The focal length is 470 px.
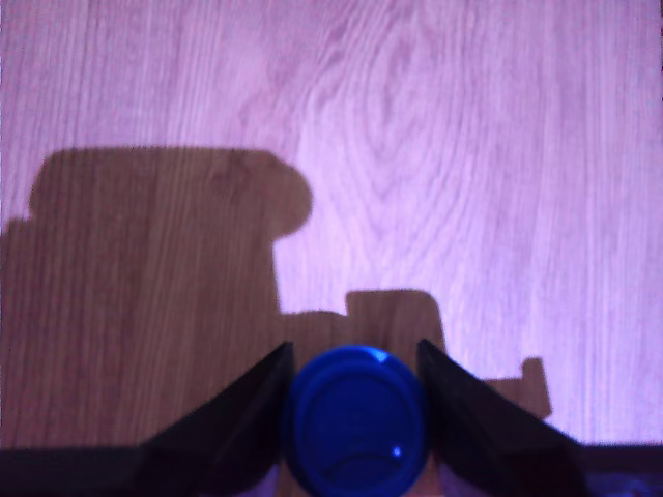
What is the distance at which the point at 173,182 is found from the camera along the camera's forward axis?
0.157 m

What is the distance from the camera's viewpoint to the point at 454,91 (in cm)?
16.6

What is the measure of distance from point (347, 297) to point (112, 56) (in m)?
0.116

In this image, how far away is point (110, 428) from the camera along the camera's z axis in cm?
14.4

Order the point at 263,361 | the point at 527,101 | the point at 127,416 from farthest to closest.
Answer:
the point at 527,101 → the point at 127,416 → the point at 263,361

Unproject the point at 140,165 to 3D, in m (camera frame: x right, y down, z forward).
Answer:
(-0.065, -0.029, 0.157)

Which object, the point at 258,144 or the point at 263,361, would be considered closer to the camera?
the point at 263,361

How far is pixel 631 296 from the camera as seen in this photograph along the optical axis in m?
0.158

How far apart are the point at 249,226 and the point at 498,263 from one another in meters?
0.085

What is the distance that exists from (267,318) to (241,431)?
0.224ft

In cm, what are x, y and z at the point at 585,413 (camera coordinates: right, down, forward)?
(8.1, 5.2, 15.1)

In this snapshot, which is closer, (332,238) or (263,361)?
(263,361)

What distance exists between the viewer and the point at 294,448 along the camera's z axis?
9.8 centimetres

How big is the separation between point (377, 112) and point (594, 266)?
9.1 cm

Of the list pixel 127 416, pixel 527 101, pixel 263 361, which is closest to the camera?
pixel 263 361

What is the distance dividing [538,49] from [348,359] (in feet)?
0.451

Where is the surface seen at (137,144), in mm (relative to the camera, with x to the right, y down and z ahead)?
(-66, -37, 158)

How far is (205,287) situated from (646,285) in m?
0.147

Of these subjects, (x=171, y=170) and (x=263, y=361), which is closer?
(x=263, y=361)

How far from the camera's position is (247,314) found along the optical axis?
151 mm

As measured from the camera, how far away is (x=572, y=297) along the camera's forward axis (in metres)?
0.157

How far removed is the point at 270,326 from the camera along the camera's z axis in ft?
0.496

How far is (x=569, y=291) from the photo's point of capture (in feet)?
0.516
